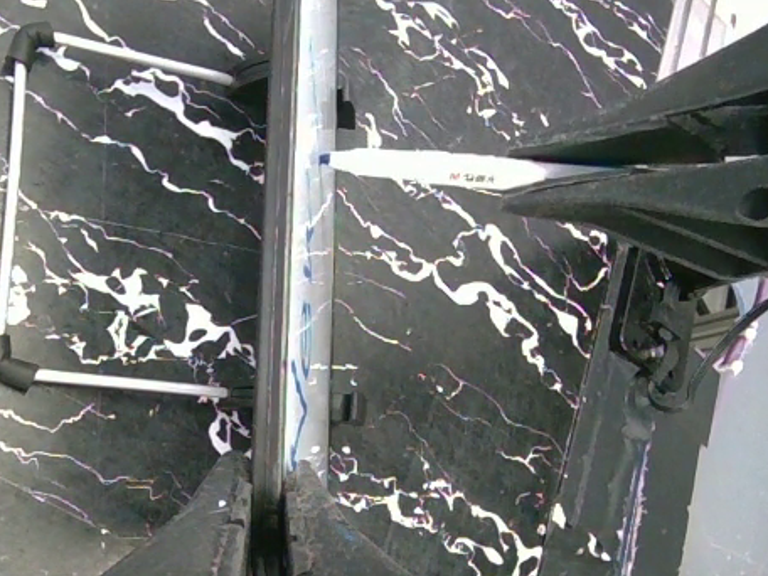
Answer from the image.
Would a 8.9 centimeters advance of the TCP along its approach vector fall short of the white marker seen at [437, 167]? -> yes
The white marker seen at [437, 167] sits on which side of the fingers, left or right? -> right
